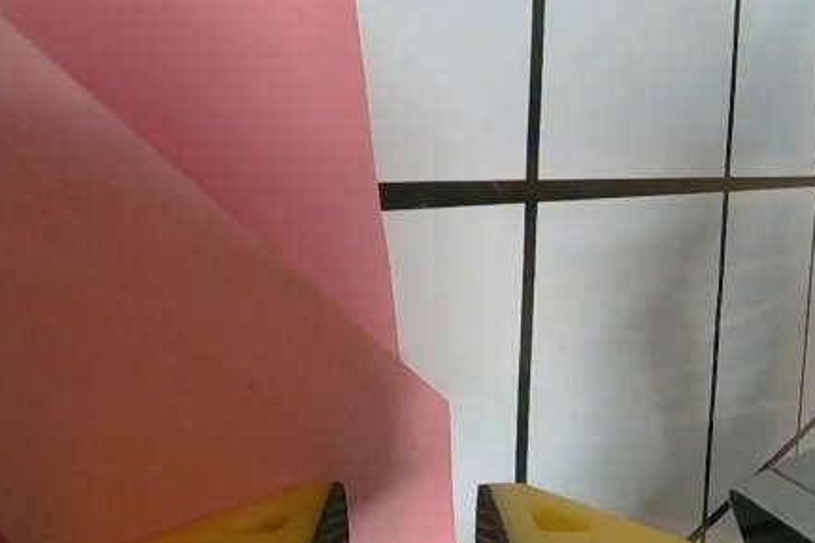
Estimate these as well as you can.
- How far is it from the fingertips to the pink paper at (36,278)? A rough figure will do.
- 54 mm
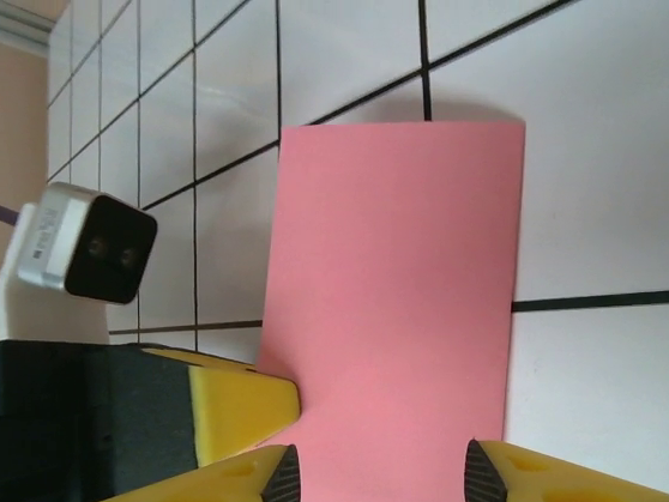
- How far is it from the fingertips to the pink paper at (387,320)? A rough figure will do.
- 86 mm
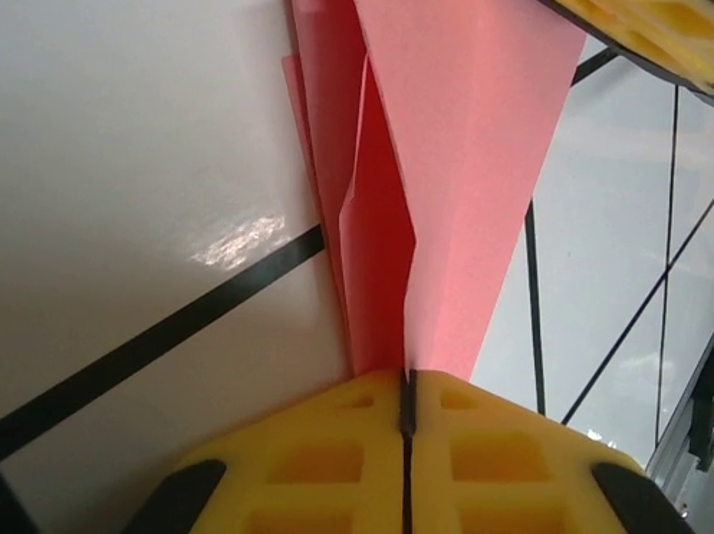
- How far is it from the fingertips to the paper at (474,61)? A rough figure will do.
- 58 mm
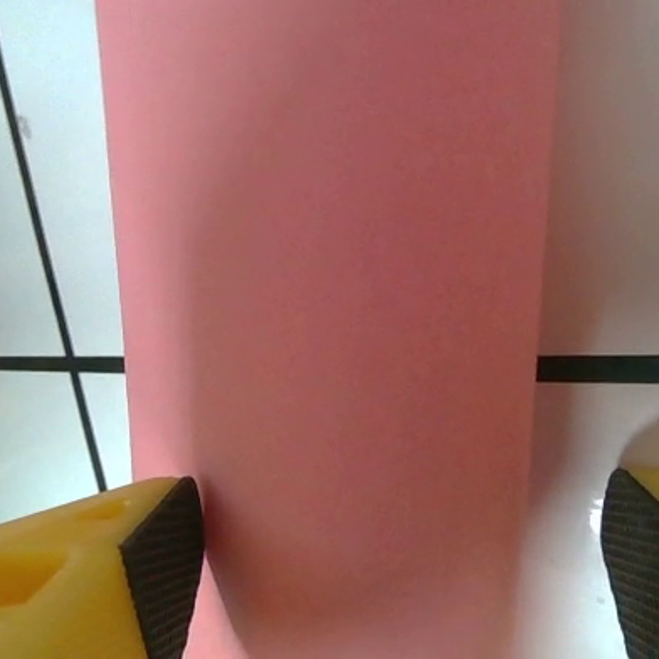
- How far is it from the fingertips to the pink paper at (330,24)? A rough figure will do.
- 65 mm
